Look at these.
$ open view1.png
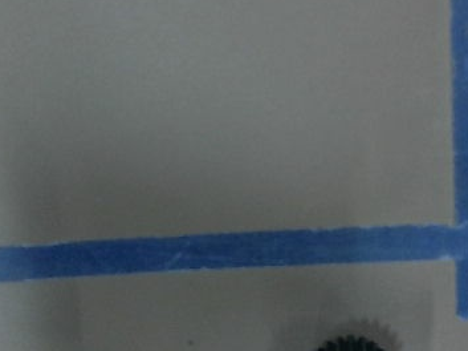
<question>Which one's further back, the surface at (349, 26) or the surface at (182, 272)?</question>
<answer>surface at (182, 272)</answer>
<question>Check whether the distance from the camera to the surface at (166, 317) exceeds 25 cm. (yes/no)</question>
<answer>no</answer>
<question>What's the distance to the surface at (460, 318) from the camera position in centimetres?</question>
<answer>16.2</answer>
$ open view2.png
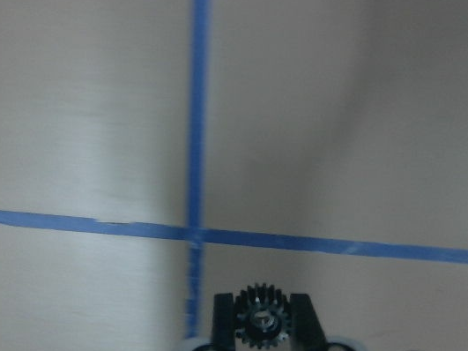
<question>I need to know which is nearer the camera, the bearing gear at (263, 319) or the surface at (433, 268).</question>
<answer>bearing gear at (263, 319)</answer>
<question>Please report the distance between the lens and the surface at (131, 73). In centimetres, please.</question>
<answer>24.9</answer>
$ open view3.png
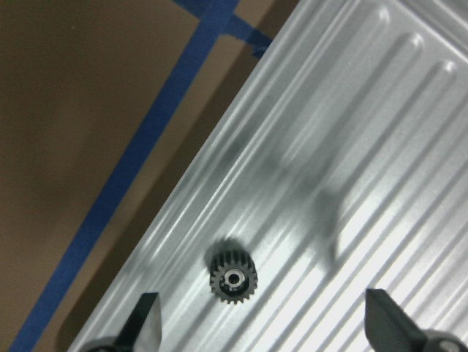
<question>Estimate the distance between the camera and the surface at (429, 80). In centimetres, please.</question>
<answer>15.1</answer>
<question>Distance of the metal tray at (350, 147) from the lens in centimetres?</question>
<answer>15.4</answer>
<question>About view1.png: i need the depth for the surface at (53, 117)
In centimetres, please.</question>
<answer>16.3</answer>
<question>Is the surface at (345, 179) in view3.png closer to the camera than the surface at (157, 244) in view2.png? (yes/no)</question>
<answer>yes</answer>
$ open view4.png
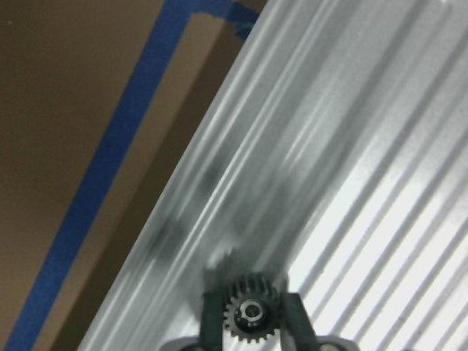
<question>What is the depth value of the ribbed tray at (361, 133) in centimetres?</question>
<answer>15.0</answer>
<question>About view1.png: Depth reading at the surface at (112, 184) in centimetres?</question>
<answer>16.6</answer>
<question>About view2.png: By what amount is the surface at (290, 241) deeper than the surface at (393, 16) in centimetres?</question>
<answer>4.5</answer>
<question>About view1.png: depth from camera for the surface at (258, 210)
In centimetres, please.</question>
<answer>16.2</answer>
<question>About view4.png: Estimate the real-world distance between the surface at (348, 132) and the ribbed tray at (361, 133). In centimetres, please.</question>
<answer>0.5</answer>
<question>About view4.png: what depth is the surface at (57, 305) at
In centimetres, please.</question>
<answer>15.8</answer>
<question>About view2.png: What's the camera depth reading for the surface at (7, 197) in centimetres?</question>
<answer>27.2</answer>
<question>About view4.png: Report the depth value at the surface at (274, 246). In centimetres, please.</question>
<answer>15.7</answer>
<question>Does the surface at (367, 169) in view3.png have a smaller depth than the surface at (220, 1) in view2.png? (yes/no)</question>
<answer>yes</answer>
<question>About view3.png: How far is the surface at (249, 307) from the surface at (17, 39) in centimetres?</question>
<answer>15.8</answer>
